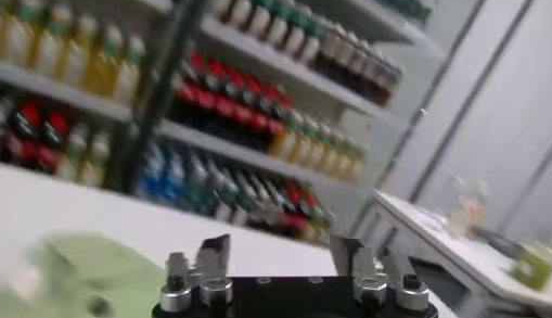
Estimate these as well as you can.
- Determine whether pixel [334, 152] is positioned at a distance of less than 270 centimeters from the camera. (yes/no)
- yes
